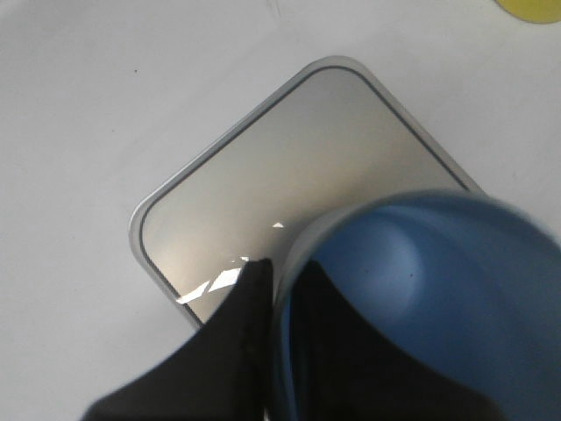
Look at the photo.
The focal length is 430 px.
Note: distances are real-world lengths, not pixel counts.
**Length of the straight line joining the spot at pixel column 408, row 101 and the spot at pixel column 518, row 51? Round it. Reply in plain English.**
The actual distance between the spot at pixel column 408, row 101 and the spot at pixel column 518, row 51 is close to 0.07 meters.

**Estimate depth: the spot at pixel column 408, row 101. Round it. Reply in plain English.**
Seen from the camera, the spot at pixel column 408, row 101 lies at a depth of 0.24 meters.

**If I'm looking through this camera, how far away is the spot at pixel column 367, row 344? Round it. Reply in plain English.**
The range from the camera to the spot at pixel column 367, row 344 is 0.08 meters.

